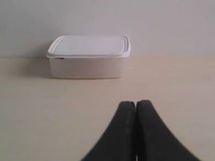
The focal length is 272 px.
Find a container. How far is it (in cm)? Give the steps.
Location: (88, 57)
Edge pixels: (47, 57), (128, 57)
Apparent size = 128 - 47 = 81 px
Physical size ≈ 17.7 cm
Depth = focal length * physical size / apparent size = 272 * 17.7 / 81 = 59.4 cm
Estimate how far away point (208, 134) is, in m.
0.447
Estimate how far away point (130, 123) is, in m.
0.095
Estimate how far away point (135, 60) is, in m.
0.722
